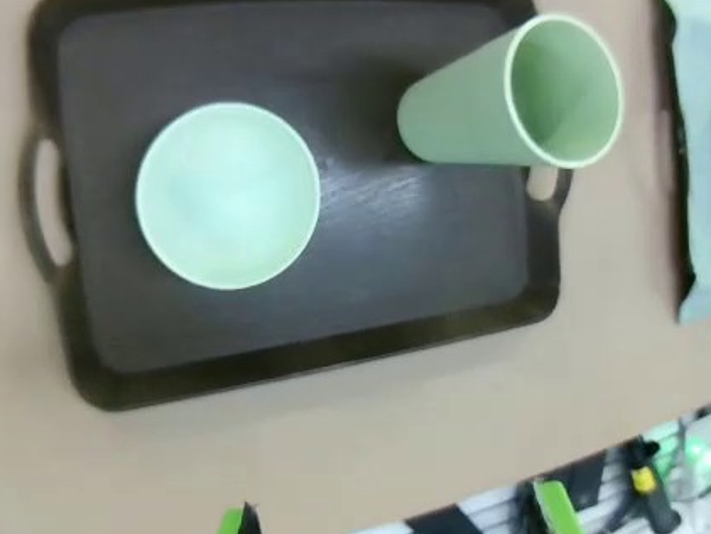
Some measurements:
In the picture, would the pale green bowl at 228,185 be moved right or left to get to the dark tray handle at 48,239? left
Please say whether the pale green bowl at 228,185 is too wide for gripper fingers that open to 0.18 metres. no
